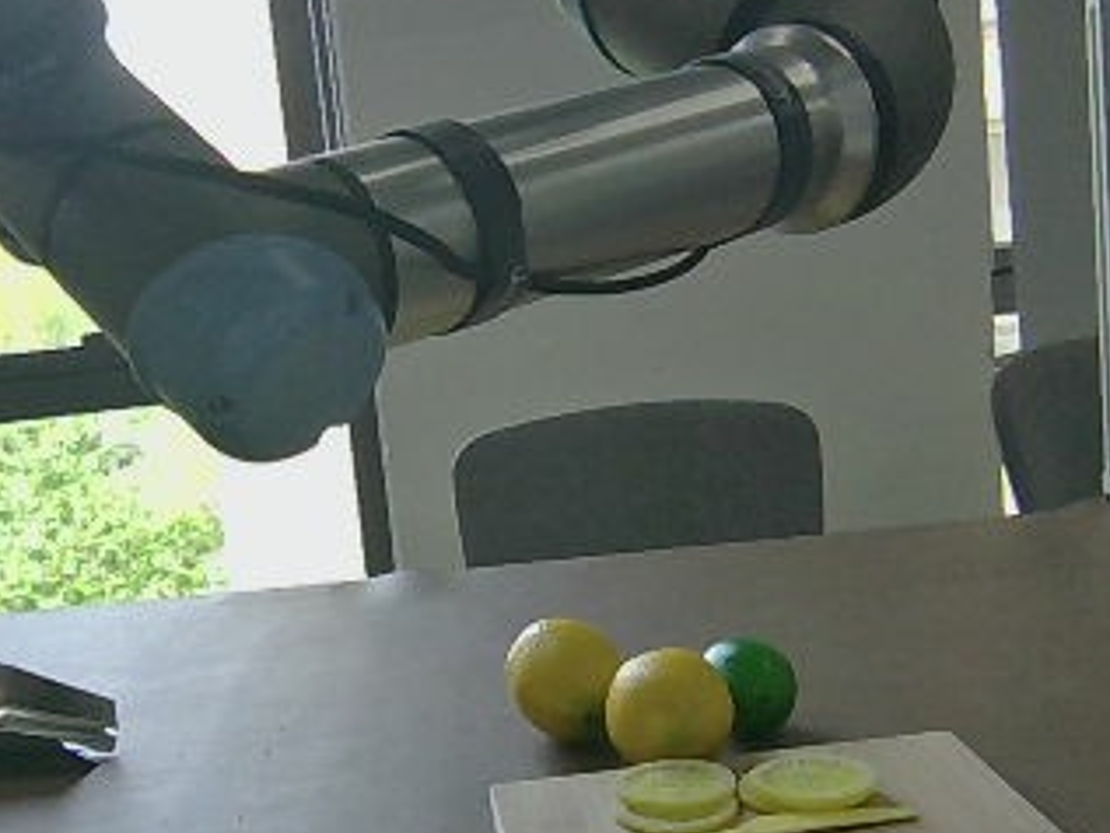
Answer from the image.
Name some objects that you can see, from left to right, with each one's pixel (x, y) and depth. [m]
- yellow lemon: [558, 673], 0.905 m
- black office chair: [628, 477], 1.915 m
- yellow lemon: [663, 705], 0.834 m
- lemon slice: [684, 789], 0.769 m
- green lime: [761, 680], 0.885 m
- lemon slice: [782, 782], 0.763 m

